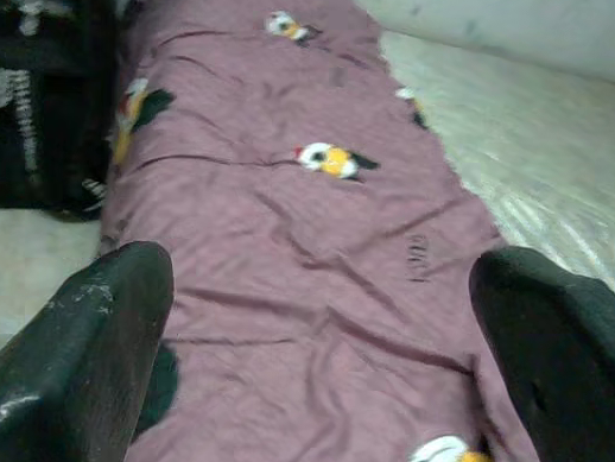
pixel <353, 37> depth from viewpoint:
111 cm
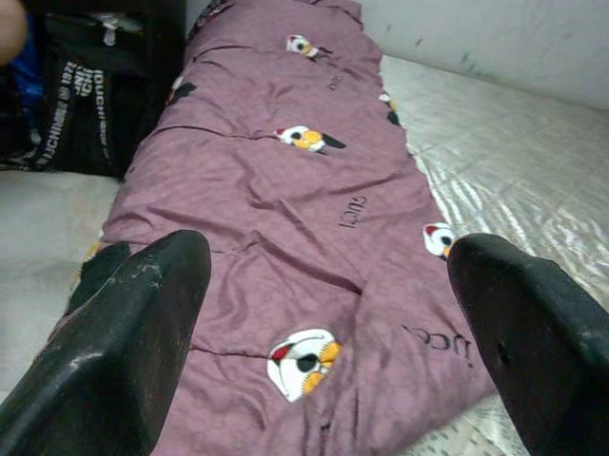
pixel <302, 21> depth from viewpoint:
113 cm
